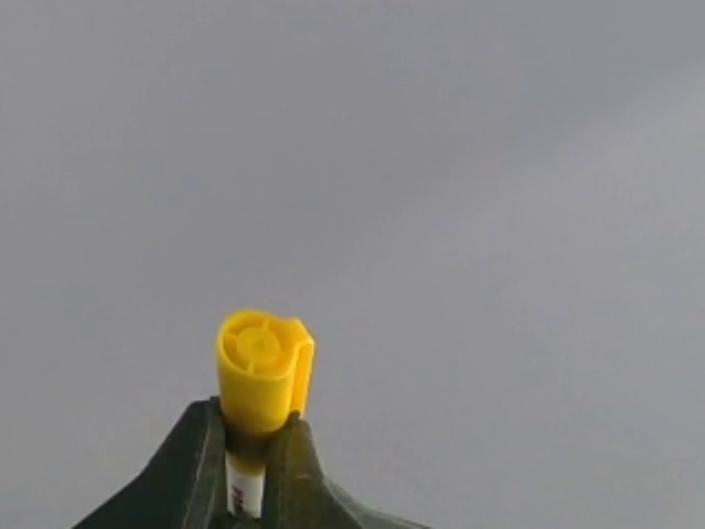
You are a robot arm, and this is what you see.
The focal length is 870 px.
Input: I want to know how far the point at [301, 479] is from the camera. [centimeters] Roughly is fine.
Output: 11 centimeters
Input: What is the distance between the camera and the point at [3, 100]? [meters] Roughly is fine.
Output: 0.70 meters
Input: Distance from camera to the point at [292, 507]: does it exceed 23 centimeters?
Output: No
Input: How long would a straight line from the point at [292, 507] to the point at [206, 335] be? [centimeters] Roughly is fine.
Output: 62 centimeters
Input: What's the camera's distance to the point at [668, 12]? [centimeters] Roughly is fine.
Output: 69 centimeters
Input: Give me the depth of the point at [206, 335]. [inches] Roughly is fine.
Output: 28 inches
